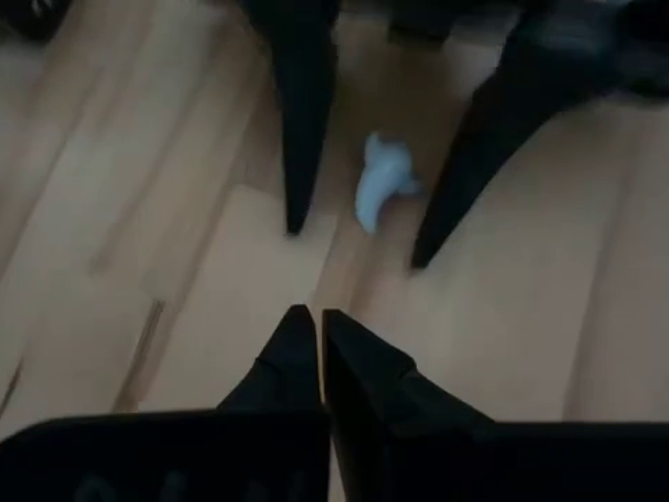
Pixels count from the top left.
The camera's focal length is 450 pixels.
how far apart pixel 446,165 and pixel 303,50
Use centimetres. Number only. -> 5.8
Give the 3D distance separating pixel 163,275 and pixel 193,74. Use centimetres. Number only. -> 8.1
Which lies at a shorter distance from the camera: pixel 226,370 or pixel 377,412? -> pixel 377,412
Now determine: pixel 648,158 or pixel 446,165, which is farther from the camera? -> pixel 648,158
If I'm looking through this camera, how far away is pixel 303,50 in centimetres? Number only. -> 13.6
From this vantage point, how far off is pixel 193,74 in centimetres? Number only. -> 17.6
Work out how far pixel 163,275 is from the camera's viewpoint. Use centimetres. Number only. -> 15.7
